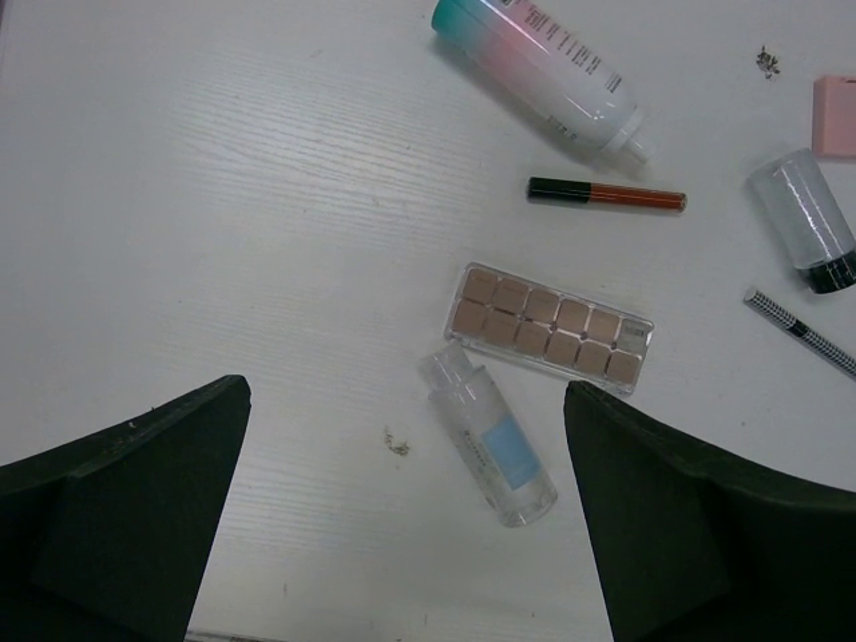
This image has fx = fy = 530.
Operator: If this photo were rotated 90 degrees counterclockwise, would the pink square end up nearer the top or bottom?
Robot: Top.
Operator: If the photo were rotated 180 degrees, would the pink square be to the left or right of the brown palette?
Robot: Left.
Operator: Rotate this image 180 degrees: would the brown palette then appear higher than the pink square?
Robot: Yes.
